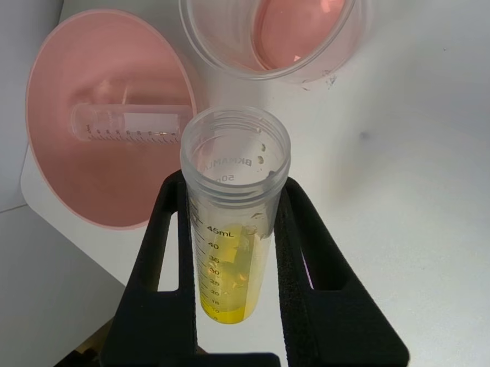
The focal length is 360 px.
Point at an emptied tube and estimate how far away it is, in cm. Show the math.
Location: (131, 123)
Edges: (130, 142), (131, 105)
Span in the image = √((131 − 130)² + (142 − 105)²) = 37 px
Real span ≈ 2.8 cm
Depth = focal length × real span ÷ span in the image = 360 × 2.8 ÷ 37 = 27.2 cm
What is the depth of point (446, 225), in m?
0.235
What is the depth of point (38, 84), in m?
0.267
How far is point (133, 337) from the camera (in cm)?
7.0
